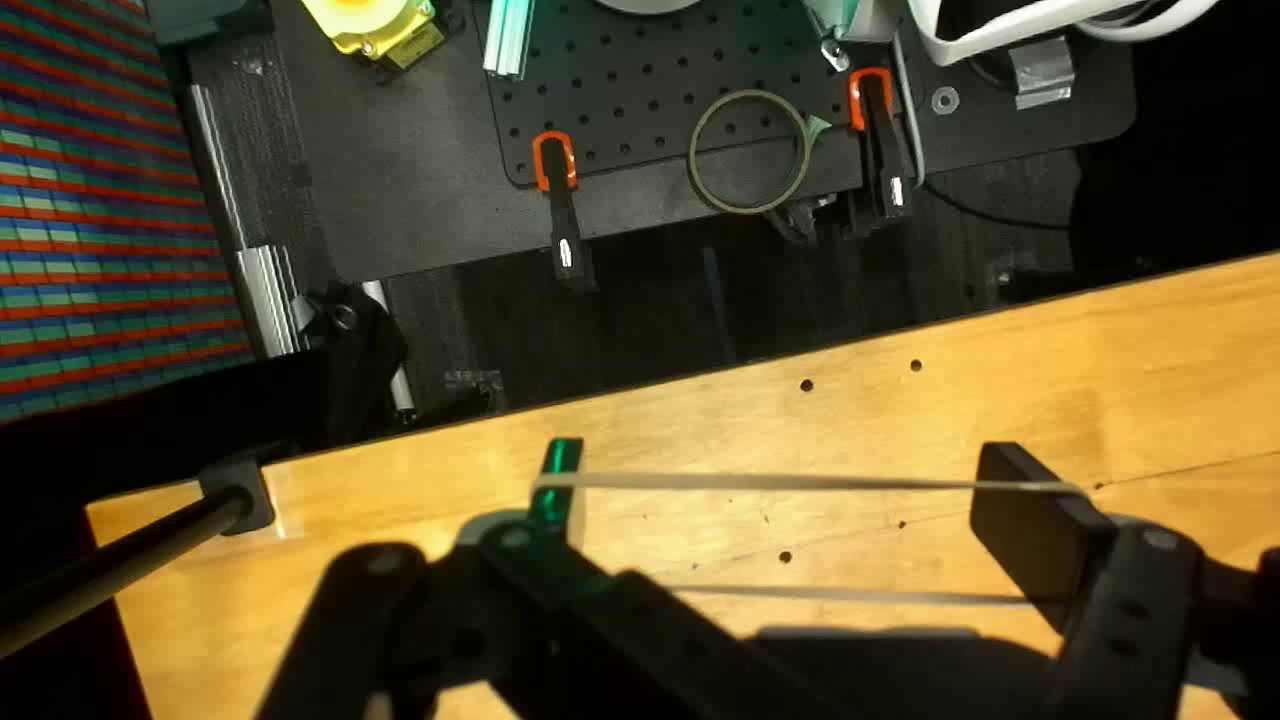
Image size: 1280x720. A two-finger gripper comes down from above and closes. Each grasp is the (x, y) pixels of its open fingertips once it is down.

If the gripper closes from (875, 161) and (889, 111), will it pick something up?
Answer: No

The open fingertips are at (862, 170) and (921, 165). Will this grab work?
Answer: Yes

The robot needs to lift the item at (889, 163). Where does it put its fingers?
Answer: [[862, 168], [914, 161]]

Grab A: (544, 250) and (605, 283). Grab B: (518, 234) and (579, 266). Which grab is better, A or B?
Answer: A

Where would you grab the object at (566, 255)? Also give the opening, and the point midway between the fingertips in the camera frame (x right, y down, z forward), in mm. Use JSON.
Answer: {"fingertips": [[541, 217], [588, 209]], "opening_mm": 37, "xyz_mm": [-60, -117, 568]}

